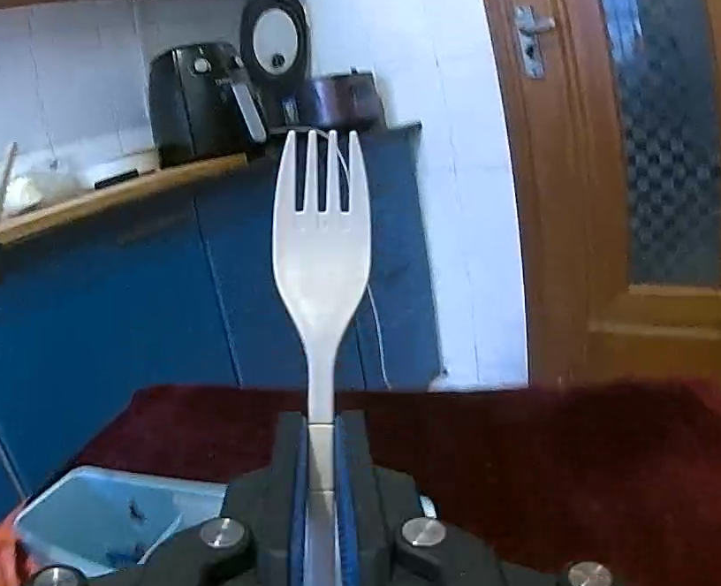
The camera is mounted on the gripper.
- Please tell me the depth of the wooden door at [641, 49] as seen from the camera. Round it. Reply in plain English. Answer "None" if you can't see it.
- I'd estimate 105 cm.
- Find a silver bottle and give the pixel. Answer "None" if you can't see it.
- None
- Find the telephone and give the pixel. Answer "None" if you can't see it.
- None
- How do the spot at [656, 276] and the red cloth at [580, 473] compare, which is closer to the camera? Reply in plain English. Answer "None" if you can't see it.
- The red cloth at [580, 473], by the look of it.
